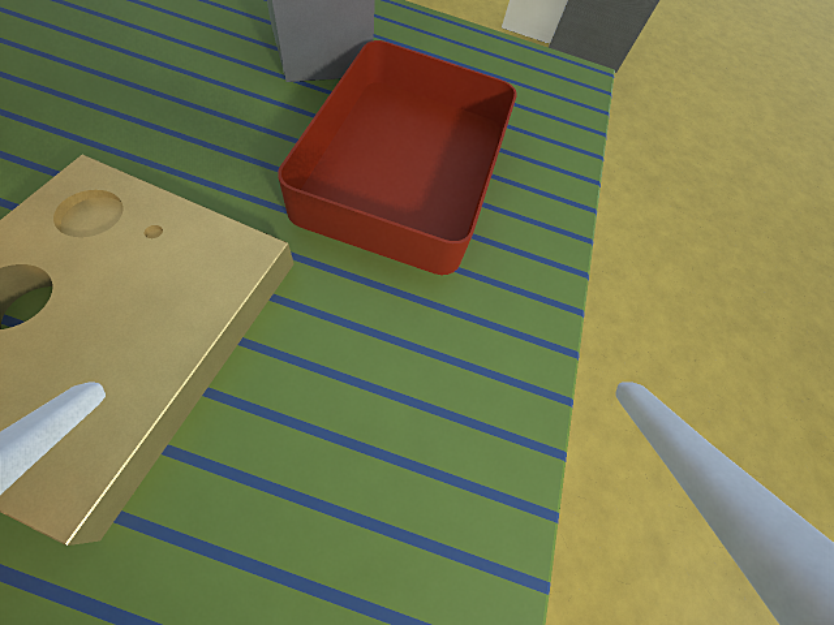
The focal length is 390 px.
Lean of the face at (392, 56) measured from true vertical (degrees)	0°
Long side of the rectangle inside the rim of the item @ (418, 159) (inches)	5.2 inches
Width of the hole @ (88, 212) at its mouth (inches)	1.1 inches
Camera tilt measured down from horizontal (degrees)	63°
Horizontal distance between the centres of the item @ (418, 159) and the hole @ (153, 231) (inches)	5.5 inches
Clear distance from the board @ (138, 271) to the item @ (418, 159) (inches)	0.9 inches
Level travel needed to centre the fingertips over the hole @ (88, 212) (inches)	6.4 inches
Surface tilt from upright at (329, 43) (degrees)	0°
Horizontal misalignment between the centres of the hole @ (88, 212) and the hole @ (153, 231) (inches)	1.2 inches
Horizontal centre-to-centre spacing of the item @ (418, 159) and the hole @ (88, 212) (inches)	6.4 inches
